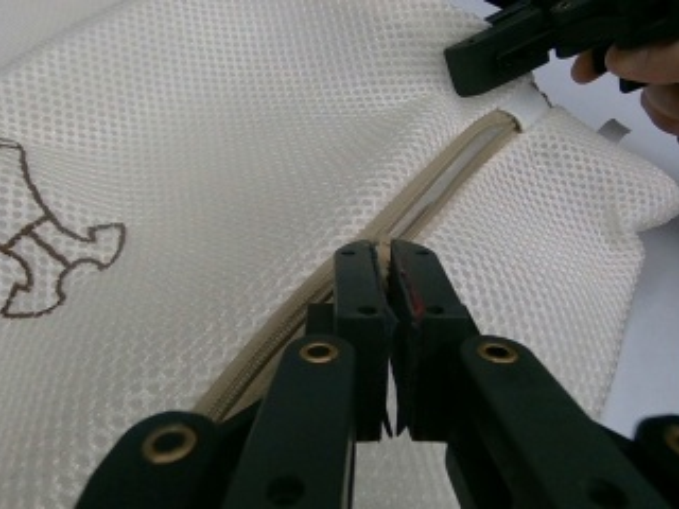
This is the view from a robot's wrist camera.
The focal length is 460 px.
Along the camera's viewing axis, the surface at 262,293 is 13.6 cm out.
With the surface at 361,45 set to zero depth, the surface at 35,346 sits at -7.8 cm.
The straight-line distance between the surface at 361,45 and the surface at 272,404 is 19.9 cm.
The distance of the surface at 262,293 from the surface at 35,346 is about 7.5 cm.
